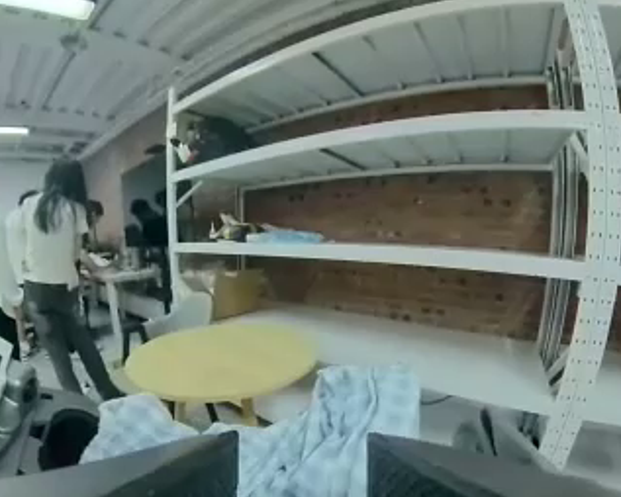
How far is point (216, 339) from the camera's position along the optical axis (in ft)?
3.28

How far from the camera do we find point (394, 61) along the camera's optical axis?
4.132 feet

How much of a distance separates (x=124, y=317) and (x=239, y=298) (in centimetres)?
284.4

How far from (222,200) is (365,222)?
1.19 meters

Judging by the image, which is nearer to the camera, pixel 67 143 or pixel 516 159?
pixel 516 159

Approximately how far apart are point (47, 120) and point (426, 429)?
17.988 ft

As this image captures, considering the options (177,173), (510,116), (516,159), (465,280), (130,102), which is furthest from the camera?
(130,102)

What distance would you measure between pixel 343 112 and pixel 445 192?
79.6cm

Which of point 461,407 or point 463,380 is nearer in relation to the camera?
point 463,380

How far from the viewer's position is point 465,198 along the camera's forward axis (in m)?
1.44

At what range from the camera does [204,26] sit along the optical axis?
227.9 cm

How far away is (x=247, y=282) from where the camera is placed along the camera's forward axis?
169.8cm

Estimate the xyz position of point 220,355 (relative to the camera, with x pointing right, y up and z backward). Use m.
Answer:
(-0.283, -0.329, -0.858)

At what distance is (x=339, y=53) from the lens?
1195 millimetres

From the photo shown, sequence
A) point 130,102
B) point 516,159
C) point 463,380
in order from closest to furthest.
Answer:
point 463,380, point 516,159, point 130,102

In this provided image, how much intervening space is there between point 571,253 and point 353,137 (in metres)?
1.09

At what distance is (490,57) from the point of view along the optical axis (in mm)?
1117

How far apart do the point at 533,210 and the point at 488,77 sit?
68.7cm

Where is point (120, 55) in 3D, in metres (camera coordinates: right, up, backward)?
(-1.816, 1.959, -2.407)

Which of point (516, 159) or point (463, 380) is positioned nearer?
point (463, 380)

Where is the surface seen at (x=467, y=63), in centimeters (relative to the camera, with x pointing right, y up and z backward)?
(71.5, 87.3, -120.6)

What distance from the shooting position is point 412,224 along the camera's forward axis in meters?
1.60

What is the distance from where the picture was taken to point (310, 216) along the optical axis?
6.430ft
